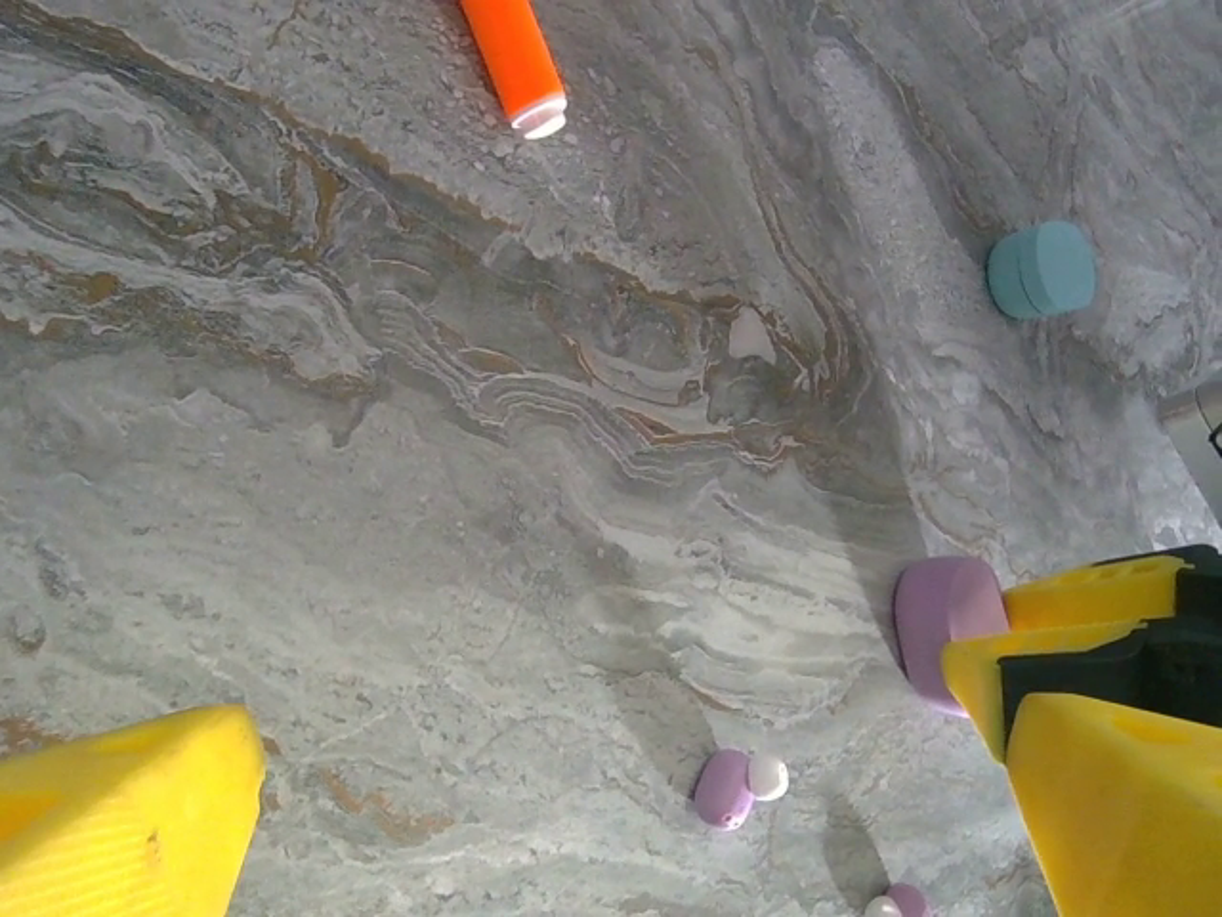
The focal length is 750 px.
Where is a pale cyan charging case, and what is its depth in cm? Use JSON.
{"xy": [1043, 268], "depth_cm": 32.1}
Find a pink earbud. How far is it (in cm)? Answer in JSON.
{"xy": [724, 788], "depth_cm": 20.8}
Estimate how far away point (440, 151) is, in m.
0.181
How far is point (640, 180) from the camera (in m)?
0.219
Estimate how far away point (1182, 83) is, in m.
0.536
